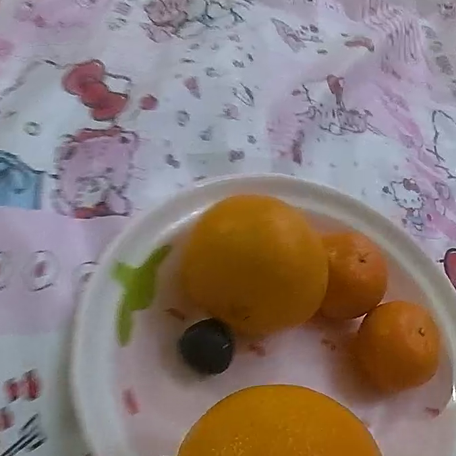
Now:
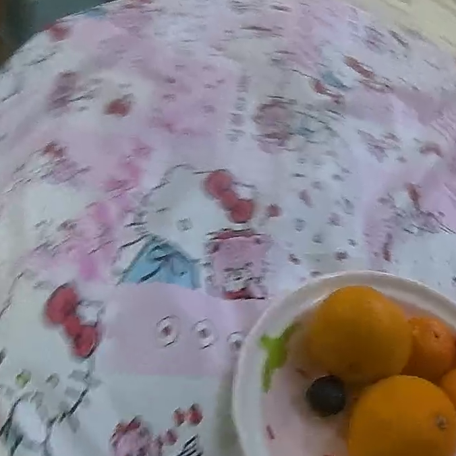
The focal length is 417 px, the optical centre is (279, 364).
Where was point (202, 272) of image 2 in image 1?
[48, 186]
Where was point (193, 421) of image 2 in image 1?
[31, 395]
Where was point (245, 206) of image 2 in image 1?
[114, 100]
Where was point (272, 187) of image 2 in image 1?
[153, 75]
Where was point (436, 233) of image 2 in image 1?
[362, 134]
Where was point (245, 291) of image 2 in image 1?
[103, 206]
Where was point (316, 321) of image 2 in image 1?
[191, 241]
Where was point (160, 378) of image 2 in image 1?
out of view
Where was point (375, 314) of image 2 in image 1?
[275, 229]
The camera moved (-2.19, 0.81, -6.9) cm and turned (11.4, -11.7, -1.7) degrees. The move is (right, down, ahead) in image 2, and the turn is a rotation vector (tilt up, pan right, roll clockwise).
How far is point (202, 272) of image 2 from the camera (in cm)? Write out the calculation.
In image 1: (48, 186)
Lens distortion: too large to triangulate
Depth ≈ 26.7 cm
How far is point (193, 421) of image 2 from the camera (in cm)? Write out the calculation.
In image 1: (31, 395)
Lens distortion: too large to triangulate
Depth ≈ 22.6 cm
